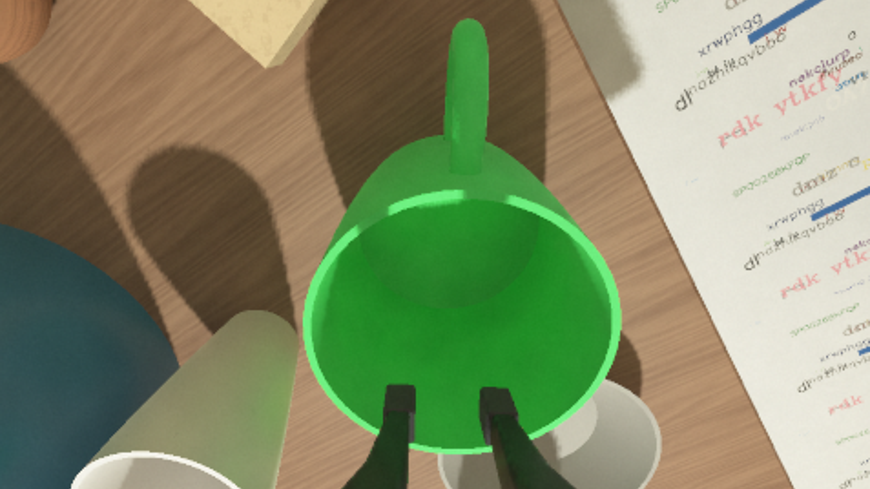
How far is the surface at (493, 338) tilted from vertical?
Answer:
3°
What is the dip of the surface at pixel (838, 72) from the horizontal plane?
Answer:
0°
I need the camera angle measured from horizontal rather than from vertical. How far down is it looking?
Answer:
66°
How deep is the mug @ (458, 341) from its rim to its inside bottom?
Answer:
0.091 meters
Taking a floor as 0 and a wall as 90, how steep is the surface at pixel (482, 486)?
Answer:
52°
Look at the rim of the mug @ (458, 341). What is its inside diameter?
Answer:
0.095 meters
